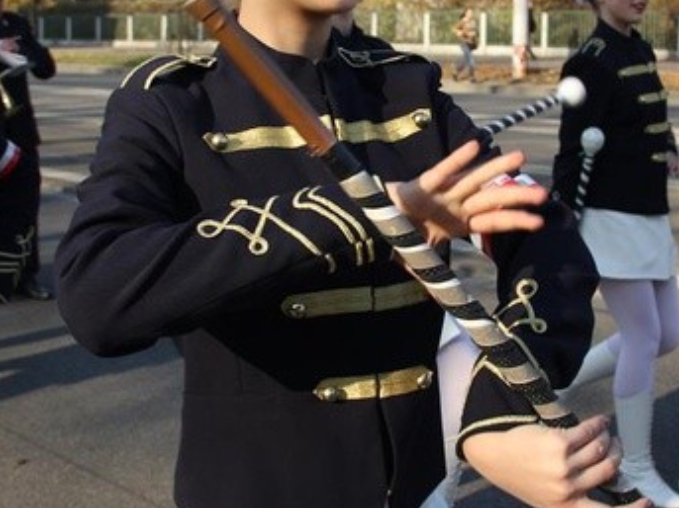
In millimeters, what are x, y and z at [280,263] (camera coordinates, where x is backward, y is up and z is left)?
(-1740, -12, 77)

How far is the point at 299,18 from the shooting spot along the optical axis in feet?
7.10

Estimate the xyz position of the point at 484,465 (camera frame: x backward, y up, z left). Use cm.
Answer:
(-186, -29, -20)

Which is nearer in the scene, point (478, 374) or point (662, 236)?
point (478, 374)

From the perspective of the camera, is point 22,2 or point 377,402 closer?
point 377,402

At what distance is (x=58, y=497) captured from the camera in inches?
213

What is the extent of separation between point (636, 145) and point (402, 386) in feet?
12.4

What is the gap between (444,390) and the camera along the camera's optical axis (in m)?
2.36

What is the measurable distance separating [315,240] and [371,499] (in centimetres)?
56

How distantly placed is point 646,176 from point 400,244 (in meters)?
4.27

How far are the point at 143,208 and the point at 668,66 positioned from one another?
117 ft

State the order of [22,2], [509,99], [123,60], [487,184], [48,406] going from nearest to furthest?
[487,184]
[48,406]
[509,99]
[123,60]
[22,2]

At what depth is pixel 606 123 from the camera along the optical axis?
567 cm

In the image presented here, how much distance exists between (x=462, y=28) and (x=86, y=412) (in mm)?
28455

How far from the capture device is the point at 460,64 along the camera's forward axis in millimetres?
37225

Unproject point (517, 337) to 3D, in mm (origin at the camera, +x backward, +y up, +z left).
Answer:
(-1917, -119, -257)

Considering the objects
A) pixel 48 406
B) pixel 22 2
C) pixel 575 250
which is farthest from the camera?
pixel 22 2

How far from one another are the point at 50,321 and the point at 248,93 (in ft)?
21.6

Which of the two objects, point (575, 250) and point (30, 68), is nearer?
point (575, 250)

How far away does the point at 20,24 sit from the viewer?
10.4 m

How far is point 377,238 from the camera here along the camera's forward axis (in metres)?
1.71

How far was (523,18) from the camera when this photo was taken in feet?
92.6

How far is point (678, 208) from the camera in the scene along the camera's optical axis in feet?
36.6
